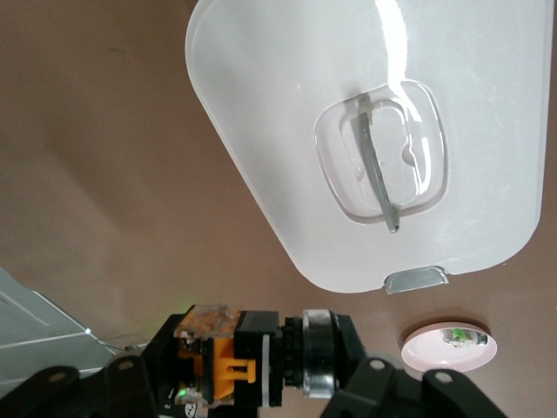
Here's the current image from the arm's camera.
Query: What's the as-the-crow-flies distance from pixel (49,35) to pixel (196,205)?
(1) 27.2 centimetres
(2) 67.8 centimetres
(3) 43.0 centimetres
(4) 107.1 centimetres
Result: (1)
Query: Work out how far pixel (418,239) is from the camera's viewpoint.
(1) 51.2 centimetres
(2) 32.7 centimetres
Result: (2)
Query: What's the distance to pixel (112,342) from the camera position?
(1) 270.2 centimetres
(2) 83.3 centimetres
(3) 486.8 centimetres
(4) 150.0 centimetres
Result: (2)
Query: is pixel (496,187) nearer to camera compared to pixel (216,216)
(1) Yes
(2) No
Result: (1)
